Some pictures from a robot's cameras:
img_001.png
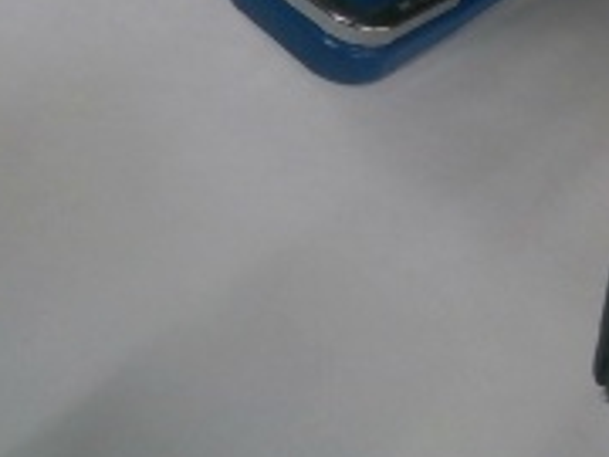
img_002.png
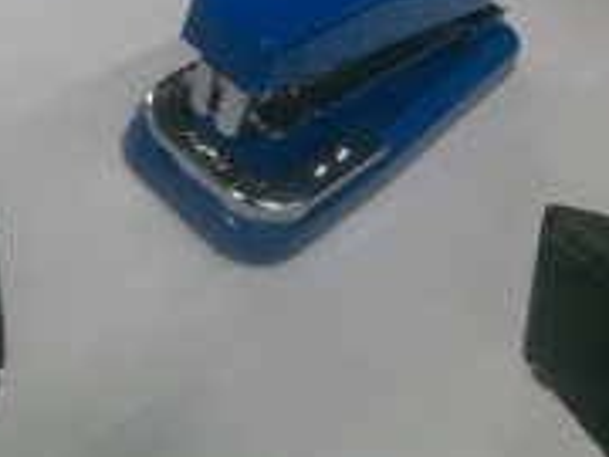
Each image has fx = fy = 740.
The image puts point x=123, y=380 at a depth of 156mm.
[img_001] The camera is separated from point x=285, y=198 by 182mm.
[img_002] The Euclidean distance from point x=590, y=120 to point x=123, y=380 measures 174mm.
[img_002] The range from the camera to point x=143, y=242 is 178mm.
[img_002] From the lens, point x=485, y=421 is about 173mm away.
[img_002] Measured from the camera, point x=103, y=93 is 206mm away.
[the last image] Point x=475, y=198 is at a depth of 216mm.
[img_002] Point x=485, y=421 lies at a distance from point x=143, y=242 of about 89mm.
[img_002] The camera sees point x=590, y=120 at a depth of 250mm.
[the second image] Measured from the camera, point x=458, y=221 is 209mm away.
